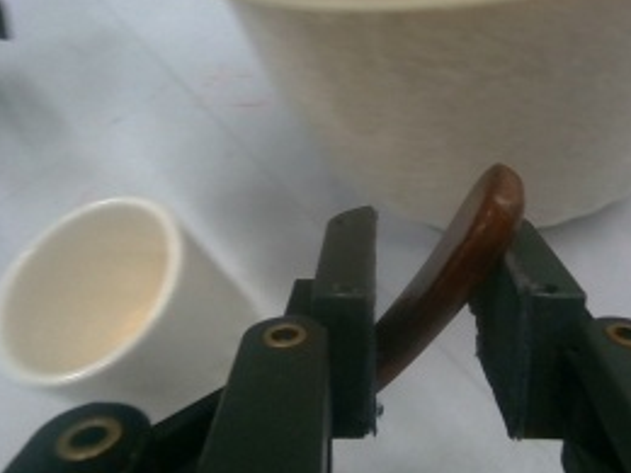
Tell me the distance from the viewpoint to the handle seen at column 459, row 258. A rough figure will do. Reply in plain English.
The camera is separated from the handle seen at column 459, row 258 by 85 mm.
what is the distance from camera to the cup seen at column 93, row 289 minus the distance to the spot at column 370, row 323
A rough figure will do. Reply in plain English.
The depth gap between the spot at column 370, row 323 and the farther cup seen at column 93, row 289 is 126 mm.
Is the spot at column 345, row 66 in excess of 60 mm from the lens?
Yep.
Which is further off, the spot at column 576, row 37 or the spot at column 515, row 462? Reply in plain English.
In this photo, of the spot at column 576, row 37 and the spot at column 515, row 462, the more distant one is the spot at column 515, row 462.
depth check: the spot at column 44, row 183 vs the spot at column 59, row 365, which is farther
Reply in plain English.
Comparing the spot at column 44, row 183 with the spot at column 59, row 365, the object at greater depth is the spot at column 44, row 183.
